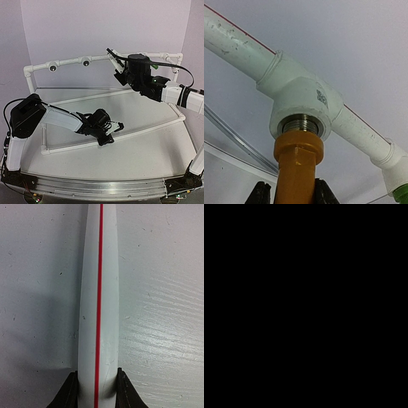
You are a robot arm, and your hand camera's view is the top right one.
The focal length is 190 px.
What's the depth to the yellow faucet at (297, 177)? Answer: 3.2 inches
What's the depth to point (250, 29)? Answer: 17.4 inches
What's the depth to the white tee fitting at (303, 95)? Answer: 4.3 inches
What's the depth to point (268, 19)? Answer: 16.7 inches
